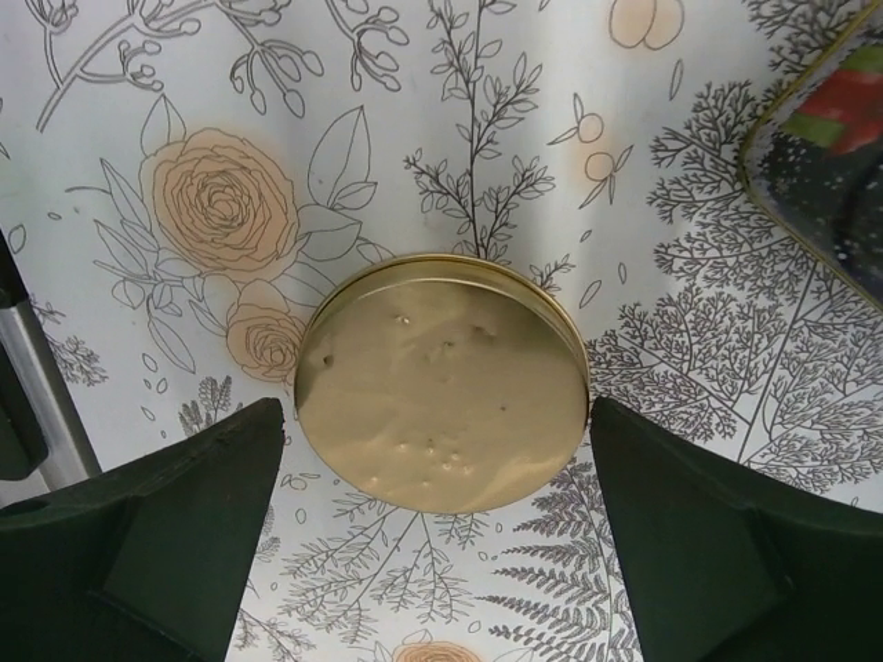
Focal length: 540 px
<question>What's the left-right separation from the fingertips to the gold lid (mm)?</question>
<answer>2 mm to the right</answer>
